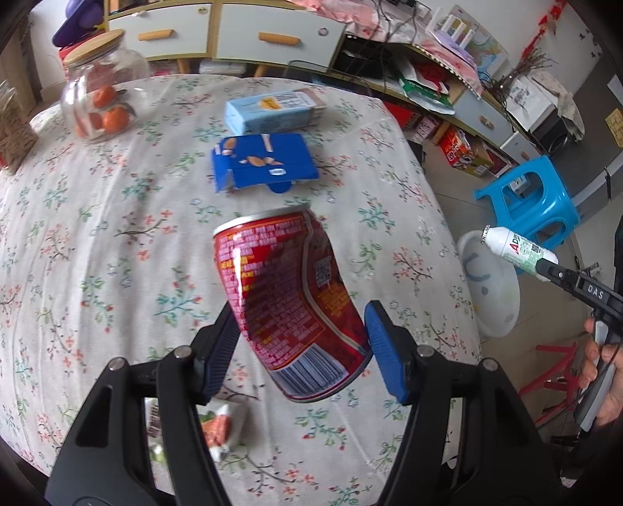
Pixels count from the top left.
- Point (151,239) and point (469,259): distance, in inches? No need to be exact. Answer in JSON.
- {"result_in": 20}
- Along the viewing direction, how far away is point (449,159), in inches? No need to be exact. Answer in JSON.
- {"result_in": 38}
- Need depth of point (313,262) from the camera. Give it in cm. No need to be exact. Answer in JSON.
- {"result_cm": 10}
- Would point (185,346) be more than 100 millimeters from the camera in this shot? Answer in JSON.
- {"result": false}
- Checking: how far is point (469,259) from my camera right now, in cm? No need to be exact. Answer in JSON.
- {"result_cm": 40}
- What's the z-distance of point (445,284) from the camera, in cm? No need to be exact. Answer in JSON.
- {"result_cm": 25}
